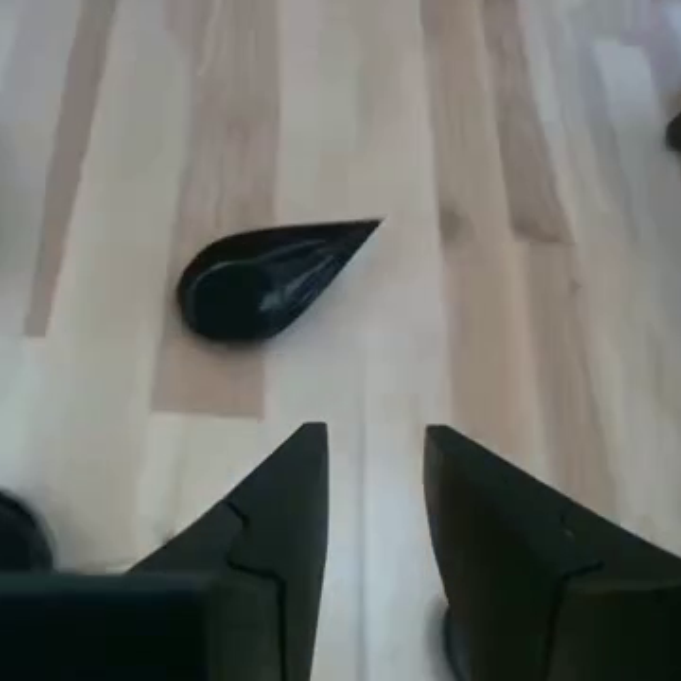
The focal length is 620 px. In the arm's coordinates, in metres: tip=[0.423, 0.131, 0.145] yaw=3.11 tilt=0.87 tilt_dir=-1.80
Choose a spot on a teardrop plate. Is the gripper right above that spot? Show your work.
Teardrop plate: at (263, 280)
Going straight down, the gripper lands at: (260, 565)
Offset right in the picture ≈ -0.007 m
Offset up in the picture ≈ 0.115 m
Picture right, in the arm's axes = (cos(yaw), sin(yaw)) = (cos(3.11), sin(3.11)) = (-1.000, 0.032)
Picture up, in the arm's axes = (-sin(yaw), cos(yaw)) = (-0.032, -1.000)
Move = offset right × picture right + offset up × picture up = -0.007 × (-1.000, 0.032) + 0.115 × (-0.032, -1.000) = (0.003, -0.115) m
New position = tip + move = (0.423, 0.131) + (0.003, -0.115) = (0.426, 0.016) m
Length of the move = √(0.003² + (-0.115)²) = 0.115 m
Lined up (within 0.02 m)? 0.115 ≥ 0.02, so no
